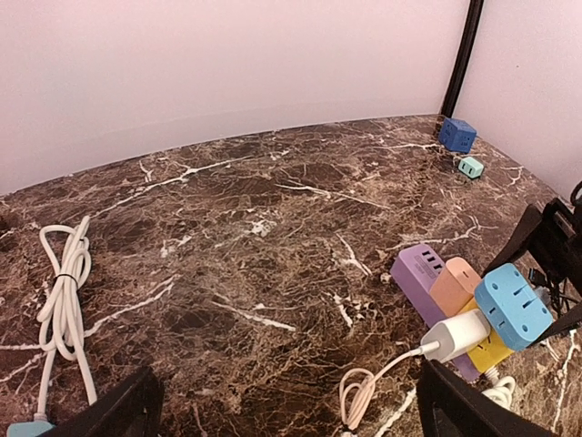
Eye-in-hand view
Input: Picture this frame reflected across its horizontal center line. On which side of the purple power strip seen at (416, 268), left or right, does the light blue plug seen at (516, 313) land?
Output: right
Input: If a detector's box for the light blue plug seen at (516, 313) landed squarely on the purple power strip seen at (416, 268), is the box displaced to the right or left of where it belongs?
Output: left
